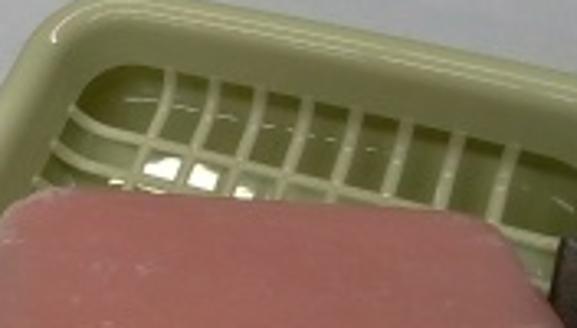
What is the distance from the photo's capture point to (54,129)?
5.60 inches

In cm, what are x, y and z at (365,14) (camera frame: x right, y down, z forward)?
(1.8, -3.6, 18.5)

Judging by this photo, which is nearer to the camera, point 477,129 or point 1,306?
point 1,306

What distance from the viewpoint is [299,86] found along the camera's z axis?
0.146 m

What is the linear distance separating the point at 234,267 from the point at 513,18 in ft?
0.409

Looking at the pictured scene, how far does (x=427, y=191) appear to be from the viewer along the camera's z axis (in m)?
0.143

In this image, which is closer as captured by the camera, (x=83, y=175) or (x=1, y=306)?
(x=1, y=306)

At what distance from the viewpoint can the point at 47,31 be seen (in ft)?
0.466

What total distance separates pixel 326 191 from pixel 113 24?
0.055 meters

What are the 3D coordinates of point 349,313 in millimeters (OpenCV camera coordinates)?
(7, 17, 80)

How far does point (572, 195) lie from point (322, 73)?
0.169ft

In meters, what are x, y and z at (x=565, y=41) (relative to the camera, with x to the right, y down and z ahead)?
(0.063, -0.028, 0.180)

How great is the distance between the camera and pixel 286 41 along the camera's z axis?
140 mm

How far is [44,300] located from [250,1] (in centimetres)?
12.7

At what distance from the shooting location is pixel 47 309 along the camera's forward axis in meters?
0.075

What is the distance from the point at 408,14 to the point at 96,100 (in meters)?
0.080

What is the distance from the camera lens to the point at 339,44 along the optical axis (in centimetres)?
13.9

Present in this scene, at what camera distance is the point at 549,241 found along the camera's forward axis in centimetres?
13.7

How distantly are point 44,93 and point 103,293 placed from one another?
0.073 m

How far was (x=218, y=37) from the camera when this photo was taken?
0.143m
